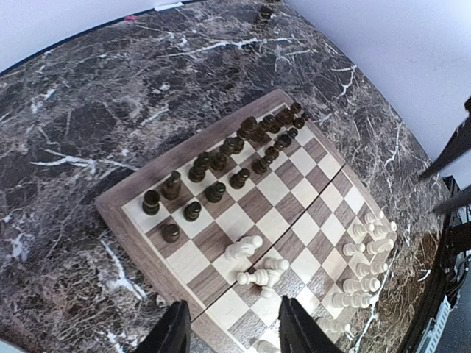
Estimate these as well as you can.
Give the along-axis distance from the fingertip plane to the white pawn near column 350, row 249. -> 15.0 cm.
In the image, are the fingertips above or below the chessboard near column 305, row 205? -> In the image, the fingertips are below the chessboard near column 305, row 205.
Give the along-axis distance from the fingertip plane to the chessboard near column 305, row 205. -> 18.3 cm.
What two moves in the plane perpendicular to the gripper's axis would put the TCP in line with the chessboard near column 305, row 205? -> Move 8.4 cm to the right and 5.8 cm down.
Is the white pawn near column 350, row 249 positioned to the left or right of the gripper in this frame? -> For the white pawn near column 350, row 249, it's right.
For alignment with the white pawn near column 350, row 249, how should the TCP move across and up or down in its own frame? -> In the tool frame, pointing the fingers straight at the white pawn near column 350, row 249 calls for a shift of 14.1 cm to the right and 10.1 cm down.
